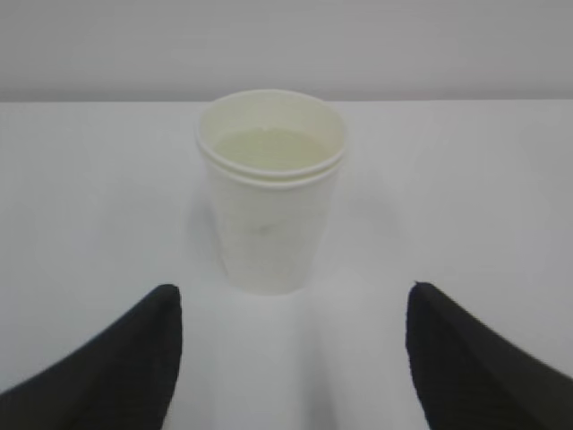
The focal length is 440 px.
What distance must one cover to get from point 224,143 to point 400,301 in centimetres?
12.3

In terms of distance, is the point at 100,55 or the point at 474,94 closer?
the point at 100,55

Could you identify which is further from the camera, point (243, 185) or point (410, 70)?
point (410, 70)

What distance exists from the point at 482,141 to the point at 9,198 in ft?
1.161

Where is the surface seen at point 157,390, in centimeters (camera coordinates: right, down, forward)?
(-3.0, 4.3, 10.1)

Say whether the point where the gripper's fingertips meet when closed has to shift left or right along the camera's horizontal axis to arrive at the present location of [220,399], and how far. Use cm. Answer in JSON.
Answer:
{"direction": "left", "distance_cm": 3.1}

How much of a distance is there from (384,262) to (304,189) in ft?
0.317

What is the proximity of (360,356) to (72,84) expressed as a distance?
348 millimetres

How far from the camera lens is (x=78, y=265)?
244 mm

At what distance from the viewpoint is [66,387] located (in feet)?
0.238

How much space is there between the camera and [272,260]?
213 millimetres

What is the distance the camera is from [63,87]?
402 mm

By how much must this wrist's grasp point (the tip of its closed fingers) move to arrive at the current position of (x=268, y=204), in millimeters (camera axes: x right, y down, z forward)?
(-10, -34, 64)

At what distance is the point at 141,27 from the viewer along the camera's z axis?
0.371m

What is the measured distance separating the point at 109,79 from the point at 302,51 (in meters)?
0.175

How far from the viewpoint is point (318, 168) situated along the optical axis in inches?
6.98

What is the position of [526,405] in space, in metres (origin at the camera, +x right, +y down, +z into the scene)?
(0.036, 0.030, 0.066)

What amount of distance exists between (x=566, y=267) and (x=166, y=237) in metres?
0.234

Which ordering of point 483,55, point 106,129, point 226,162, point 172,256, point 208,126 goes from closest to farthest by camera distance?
point 226,162, point 208,126, point 172,256, point 106,129, point 483,55

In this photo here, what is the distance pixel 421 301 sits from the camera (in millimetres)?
106

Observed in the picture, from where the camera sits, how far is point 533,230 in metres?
0.281

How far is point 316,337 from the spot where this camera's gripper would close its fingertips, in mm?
99

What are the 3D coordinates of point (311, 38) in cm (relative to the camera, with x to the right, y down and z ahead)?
(2.2, -14.3, 39.0)

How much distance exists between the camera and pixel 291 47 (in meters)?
0.395

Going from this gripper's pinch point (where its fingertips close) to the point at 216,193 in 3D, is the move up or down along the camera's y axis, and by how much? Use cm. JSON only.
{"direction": "up", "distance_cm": 3.9}

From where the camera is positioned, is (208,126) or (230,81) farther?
(230,81)

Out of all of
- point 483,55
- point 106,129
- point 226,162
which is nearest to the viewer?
point 226,162
